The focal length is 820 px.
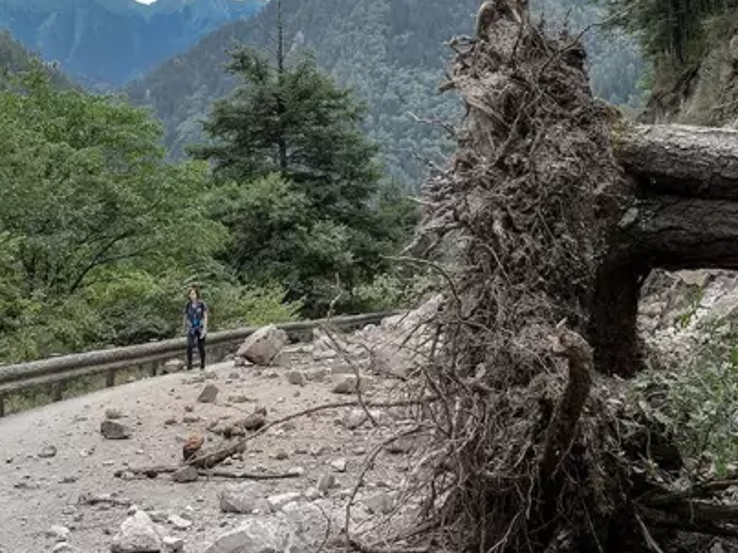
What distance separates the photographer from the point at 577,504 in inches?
152

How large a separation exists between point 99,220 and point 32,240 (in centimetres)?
211

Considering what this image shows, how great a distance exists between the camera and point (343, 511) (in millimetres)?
5657

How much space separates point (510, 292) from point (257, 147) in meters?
27.8

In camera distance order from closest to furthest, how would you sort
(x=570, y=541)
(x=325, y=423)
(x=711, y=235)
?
(x=570, y=541)
(x=711, y=235)
(x=325, y=423)

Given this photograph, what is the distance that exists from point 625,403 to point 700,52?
17.6 metres

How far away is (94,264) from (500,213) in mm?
15824

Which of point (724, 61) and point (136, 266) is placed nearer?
point (724, 61)

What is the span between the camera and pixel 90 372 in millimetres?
13129

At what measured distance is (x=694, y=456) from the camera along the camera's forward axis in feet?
13.0

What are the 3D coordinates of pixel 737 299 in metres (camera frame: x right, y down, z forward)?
(3.45, 0.22, 7.78)

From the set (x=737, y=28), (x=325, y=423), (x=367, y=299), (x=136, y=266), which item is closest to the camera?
(x=325, y=423)

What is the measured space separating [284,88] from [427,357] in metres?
27.2

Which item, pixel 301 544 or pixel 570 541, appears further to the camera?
pixel 301 544

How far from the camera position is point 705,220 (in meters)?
4.56

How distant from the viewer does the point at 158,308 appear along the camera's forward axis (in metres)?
18.4

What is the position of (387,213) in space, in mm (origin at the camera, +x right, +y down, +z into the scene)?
(683, -2407, 31309)

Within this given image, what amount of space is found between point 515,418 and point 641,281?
1.55 meters

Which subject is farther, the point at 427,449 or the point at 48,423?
the point at 48,423

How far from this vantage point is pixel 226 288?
851 inches

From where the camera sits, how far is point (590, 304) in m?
4.48

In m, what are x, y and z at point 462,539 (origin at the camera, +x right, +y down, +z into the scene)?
(0.46, 1.31, 4.07)

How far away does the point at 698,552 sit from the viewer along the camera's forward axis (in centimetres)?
413
